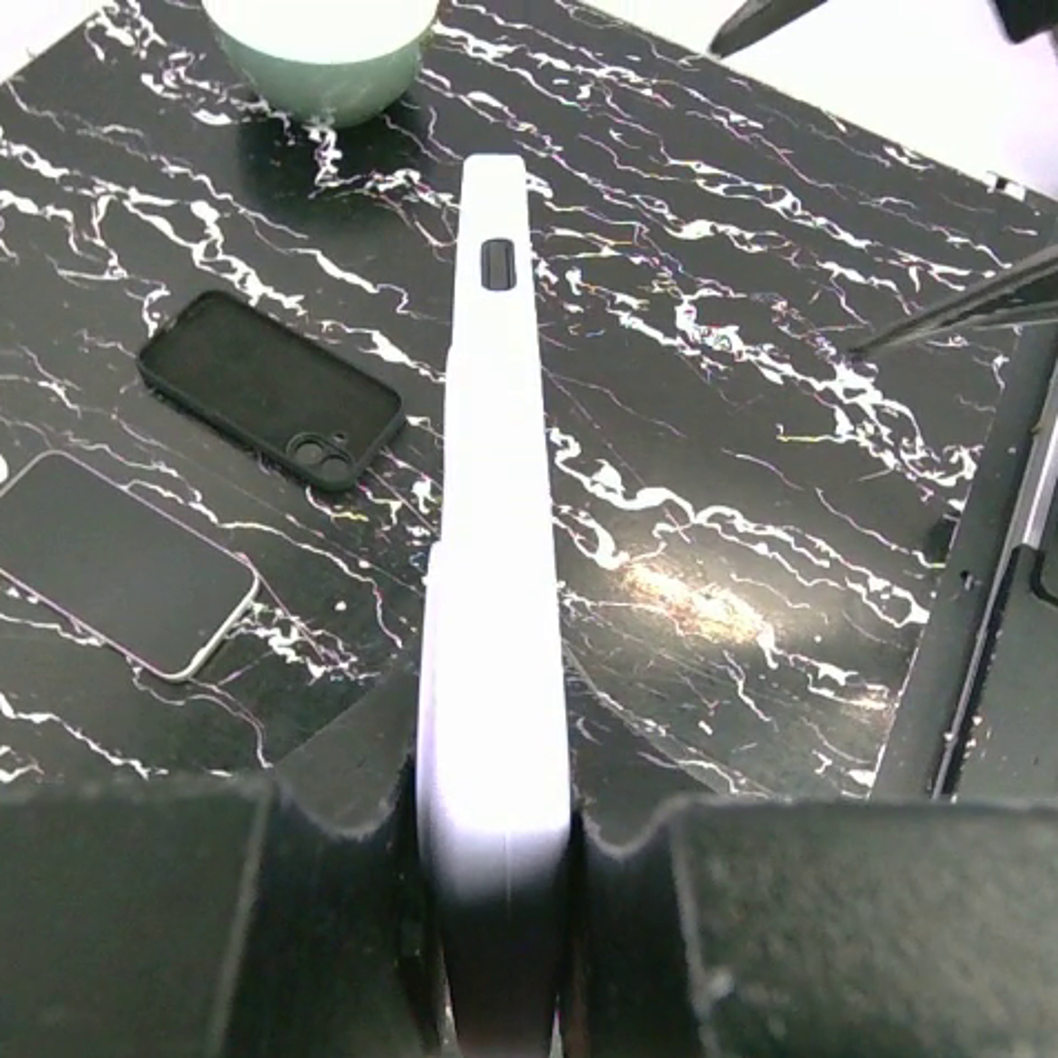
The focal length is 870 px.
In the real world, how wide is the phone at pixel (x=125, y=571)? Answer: about 70 mm
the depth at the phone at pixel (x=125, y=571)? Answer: about 447 mm
